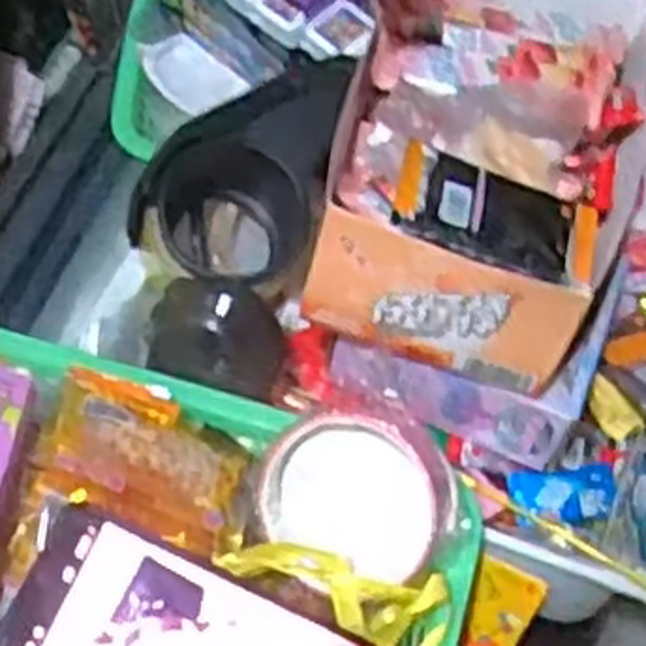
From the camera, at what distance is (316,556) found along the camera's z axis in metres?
0.520

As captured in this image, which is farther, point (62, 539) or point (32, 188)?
point (32, 188)

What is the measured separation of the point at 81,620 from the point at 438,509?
0.163 m

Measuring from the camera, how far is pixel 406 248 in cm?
51.6

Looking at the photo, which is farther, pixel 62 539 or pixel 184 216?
pixel 184 216

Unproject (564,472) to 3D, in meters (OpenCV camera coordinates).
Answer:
(0.125, 0.078, 0.609)

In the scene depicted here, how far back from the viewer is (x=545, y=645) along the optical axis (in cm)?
102.4

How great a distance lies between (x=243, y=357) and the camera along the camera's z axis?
1.905ft

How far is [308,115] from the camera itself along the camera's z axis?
0.624m

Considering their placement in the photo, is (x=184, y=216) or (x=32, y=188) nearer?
(x=184, y=216)

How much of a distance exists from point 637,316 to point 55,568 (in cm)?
36.4

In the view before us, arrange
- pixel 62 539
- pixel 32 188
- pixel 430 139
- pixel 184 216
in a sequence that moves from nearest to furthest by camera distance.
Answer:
pixel 62 539 < pixel 430 139 < pixel 184 216 < pixel 32 188

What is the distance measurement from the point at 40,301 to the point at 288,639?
0.369 m

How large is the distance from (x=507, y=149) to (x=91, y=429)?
0.760 ft

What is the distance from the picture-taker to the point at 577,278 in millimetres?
529

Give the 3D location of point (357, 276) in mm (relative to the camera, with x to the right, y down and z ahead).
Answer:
(15, -20, 531)

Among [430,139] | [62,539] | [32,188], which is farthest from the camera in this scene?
[32,188]

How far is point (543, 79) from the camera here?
1.926 ft

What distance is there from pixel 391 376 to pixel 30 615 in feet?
0.703

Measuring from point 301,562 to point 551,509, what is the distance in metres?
0.145

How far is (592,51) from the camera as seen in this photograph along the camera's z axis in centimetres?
63.7

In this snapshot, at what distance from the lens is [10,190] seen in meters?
0.826

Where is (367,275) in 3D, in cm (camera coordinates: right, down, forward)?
(2.0, -2.1, 52.8)
